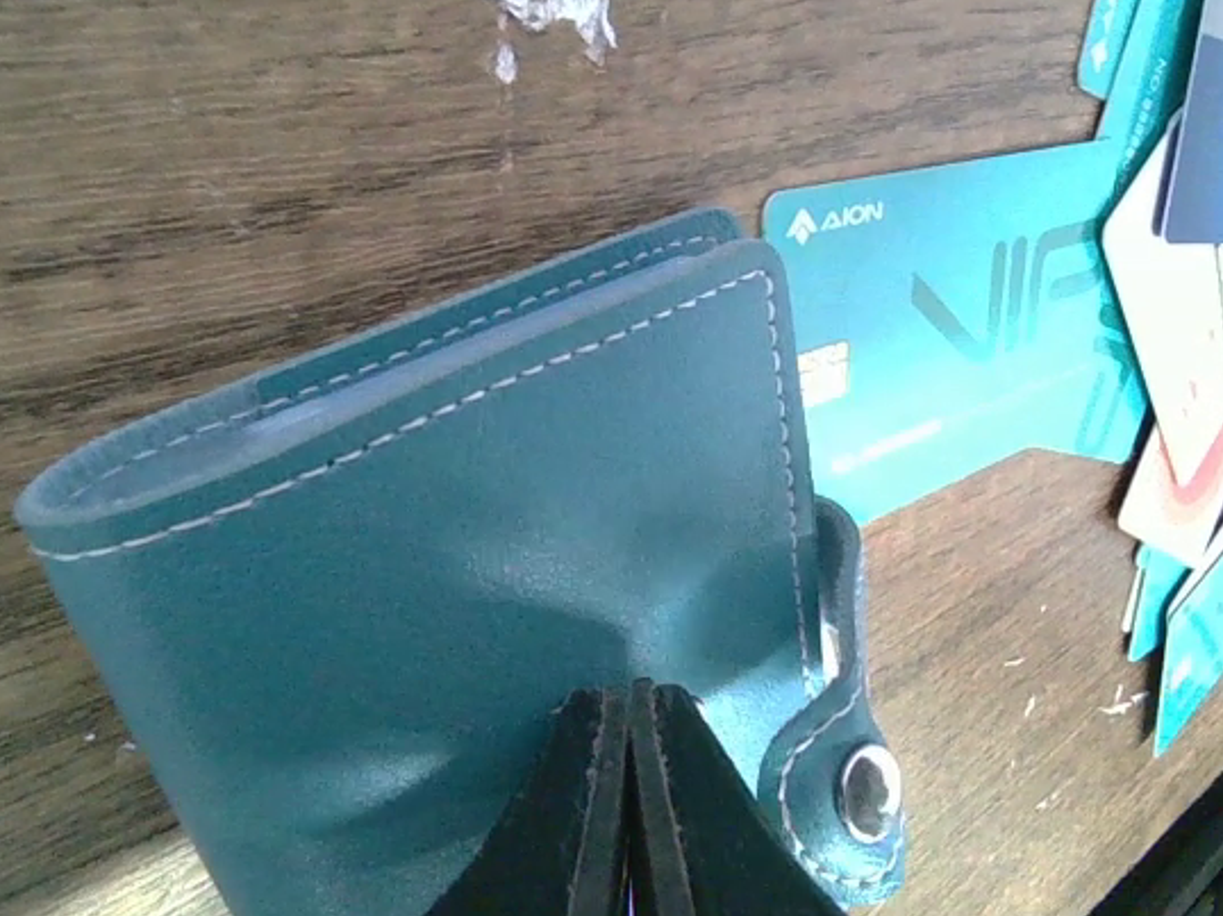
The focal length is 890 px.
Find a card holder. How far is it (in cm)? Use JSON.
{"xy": [337, 576], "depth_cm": 7.2}
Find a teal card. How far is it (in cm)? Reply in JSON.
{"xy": [960, 328], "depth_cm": 14.4}
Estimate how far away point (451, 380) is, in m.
0.075
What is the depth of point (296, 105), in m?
0.078
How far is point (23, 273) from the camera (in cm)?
6.9
